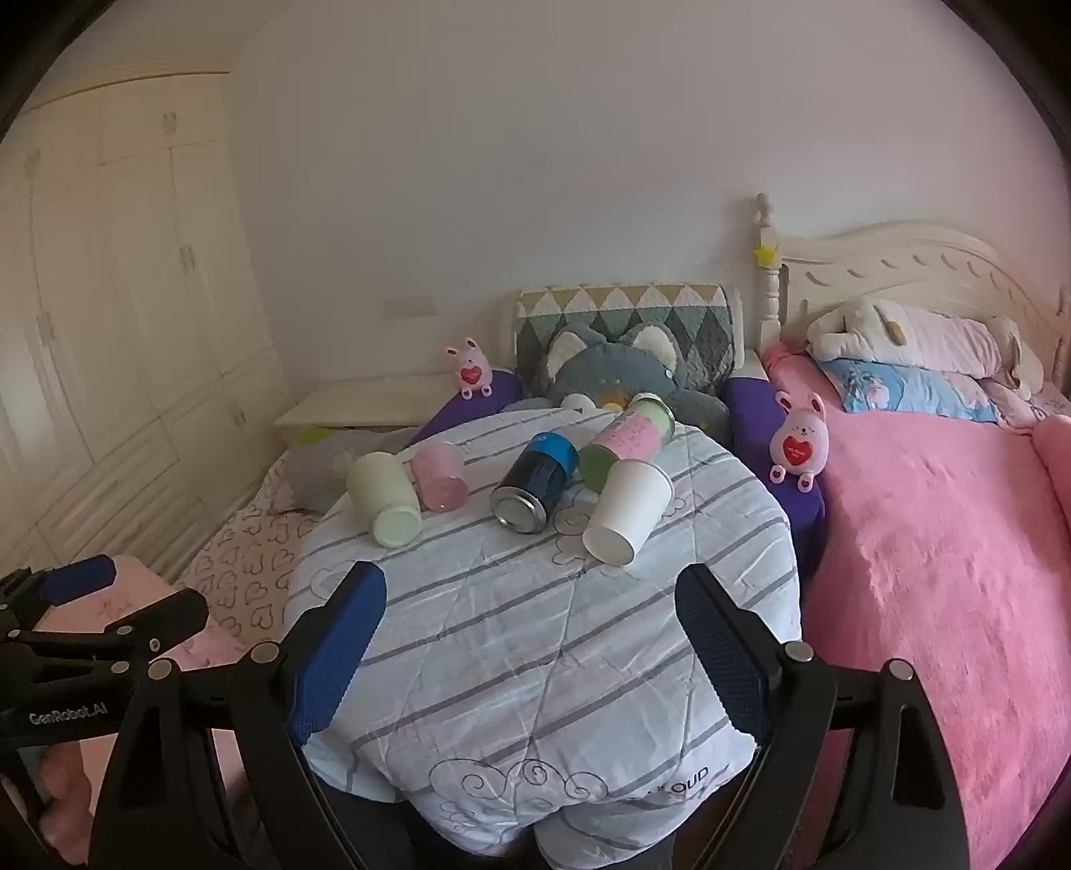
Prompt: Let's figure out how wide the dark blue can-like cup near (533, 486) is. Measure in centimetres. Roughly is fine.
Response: My estimate is 6 centimetres.

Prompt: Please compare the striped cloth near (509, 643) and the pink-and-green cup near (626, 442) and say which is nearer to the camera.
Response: The striped cloth is nearer.

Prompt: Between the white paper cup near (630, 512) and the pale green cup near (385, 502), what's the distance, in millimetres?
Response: It's about 250 millimetres.

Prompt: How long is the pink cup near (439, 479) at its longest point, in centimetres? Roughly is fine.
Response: Looks like 8 centimetres.

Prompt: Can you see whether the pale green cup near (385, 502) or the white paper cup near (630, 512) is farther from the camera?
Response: Probably the pale green cup.

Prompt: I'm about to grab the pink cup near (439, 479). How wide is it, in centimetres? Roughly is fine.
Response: About 6 centimetres, judging by the image.

